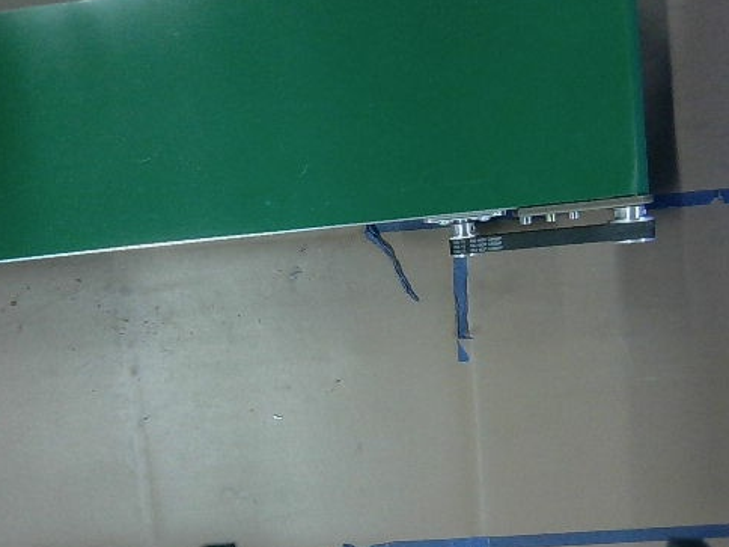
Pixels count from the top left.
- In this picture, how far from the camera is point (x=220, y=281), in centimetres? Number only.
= 51.0
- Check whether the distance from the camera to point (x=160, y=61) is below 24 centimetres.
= nope
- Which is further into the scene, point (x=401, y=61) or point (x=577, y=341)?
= point (x=577, y=341)
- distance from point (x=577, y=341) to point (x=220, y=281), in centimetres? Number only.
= 25.8
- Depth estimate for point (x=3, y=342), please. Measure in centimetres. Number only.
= 53.1
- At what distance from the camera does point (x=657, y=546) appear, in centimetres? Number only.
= 49.2
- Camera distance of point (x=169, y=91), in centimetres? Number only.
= 43.2
